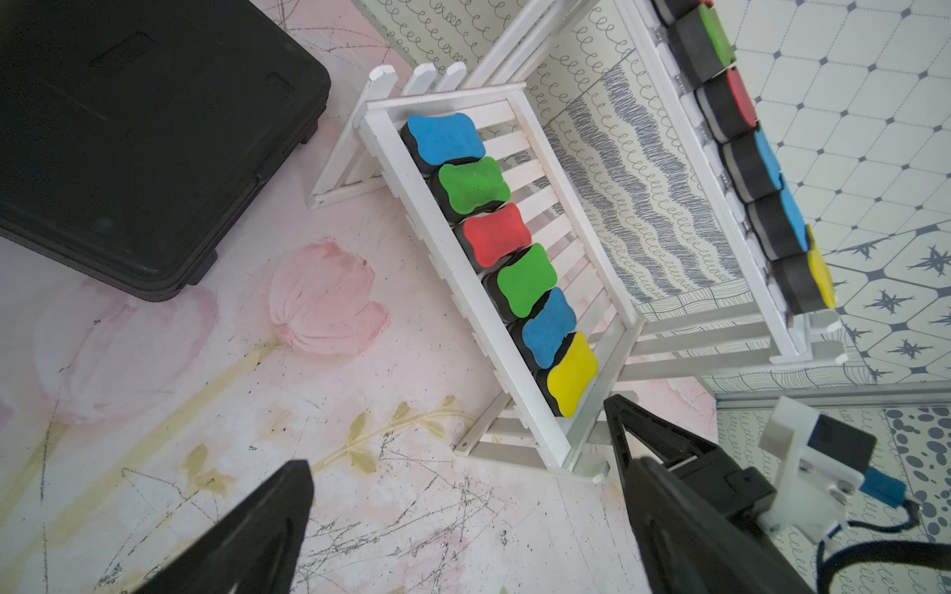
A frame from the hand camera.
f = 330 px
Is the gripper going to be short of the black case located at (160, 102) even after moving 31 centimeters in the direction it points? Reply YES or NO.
NO
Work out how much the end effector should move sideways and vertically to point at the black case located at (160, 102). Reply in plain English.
Shift 20.6 centimeters to the left and 9.2 centimeters up.
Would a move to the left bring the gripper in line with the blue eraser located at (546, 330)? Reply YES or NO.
NO
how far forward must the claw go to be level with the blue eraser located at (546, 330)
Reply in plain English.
Roughly 15.8 centimeters.
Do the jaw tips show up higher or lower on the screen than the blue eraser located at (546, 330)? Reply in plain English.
The jaw tips are lower in the picture.
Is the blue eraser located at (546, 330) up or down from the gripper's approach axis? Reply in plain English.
For pointing at the blue eraser located at (546, 330), the required vertical shift in the gripper frame is down.
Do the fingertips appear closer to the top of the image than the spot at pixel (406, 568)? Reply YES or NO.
YES.
